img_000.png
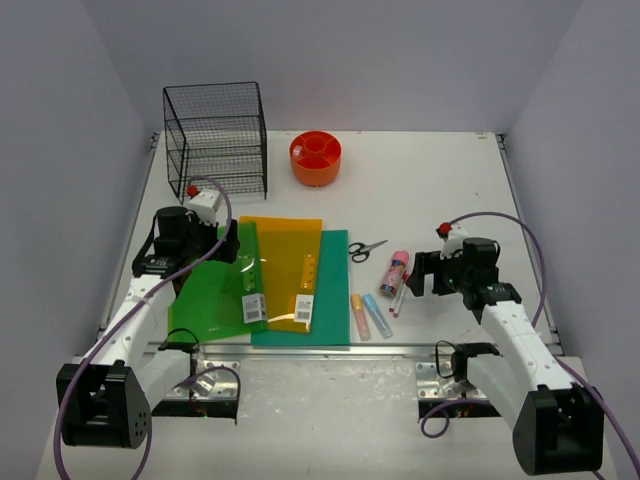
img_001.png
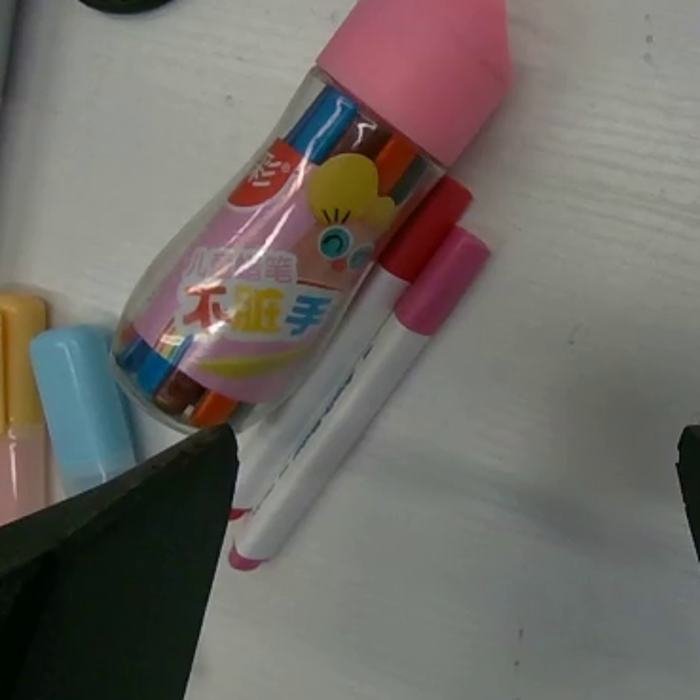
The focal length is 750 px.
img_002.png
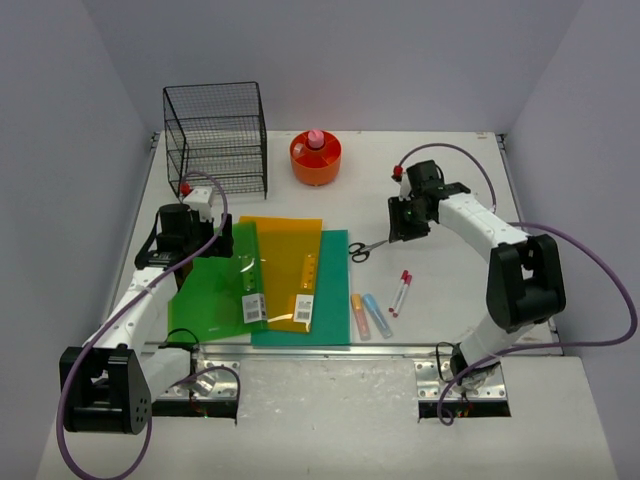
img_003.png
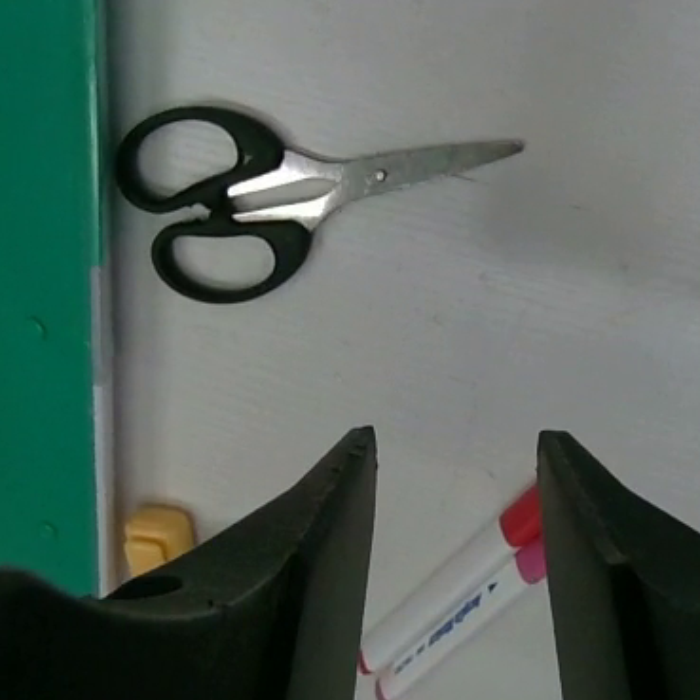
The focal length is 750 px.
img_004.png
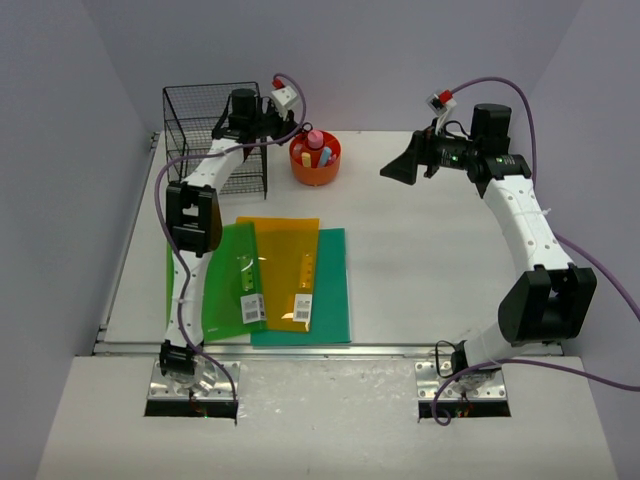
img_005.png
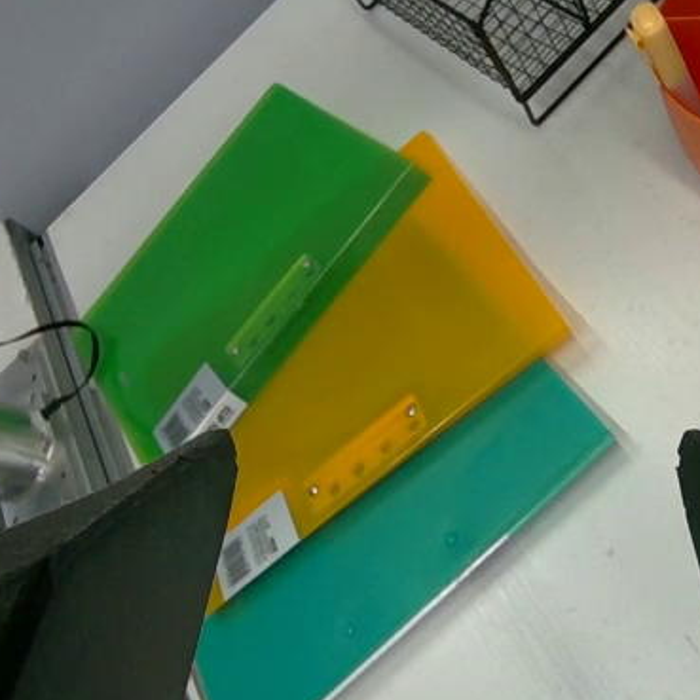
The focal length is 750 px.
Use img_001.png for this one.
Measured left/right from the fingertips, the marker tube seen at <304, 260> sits 0.035 metres to the left.
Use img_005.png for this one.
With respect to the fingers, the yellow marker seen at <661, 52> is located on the right.
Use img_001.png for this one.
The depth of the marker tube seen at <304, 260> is 0.176 metres.
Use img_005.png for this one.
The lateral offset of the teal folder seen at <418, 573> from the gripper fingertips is 0.025 metres to the left.
